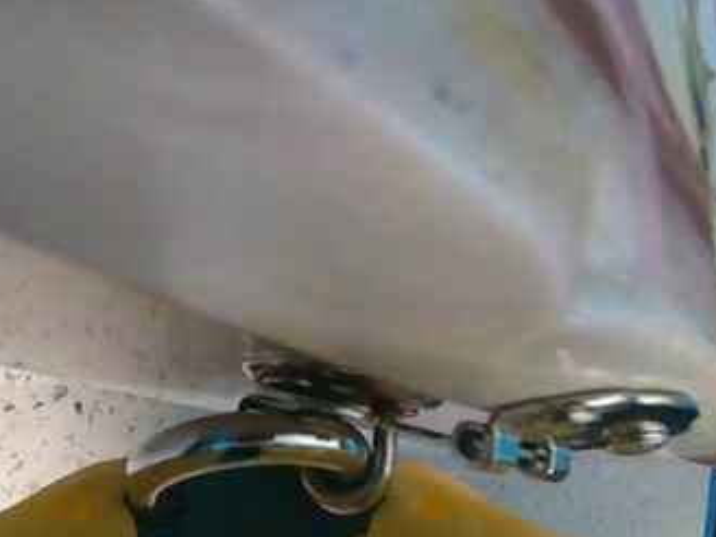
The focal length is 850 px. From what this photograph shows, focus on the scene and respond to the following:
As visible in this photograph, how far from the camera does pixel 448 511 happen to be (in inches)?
3.22

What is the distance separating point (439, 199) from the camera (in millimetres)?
61

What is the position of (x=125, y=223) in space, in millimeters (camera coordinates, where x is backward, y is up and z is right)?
(-61, 3, -17)

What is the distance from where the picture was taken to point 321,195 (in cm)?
6.0

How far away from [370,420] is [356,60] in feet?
0.139

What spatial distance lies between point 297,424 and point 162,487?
14 millimetres

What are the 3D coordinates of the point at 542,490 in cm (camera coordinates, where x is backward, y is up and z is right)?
(-35.9, -8.8, 7.2)

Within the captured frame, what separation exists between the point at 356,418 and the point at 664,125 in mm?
42

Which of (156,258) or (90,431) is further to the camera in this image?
(90,431)

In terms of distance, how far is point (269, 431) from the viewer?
7.9 cm

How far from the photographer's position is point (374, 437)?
0.279 feet

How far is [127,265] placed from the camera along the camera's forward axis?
0.065m

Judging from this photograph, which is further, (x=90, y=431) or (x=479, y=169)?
(x=90, y=431)

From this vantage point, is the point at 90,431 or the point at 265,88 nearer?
the point at 265,88

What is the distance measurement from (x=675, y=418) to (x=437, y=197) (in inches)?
1.79

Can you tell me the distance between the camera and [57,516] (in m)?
0.076

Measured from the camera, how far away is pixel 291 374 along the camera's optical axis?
82 millimetres
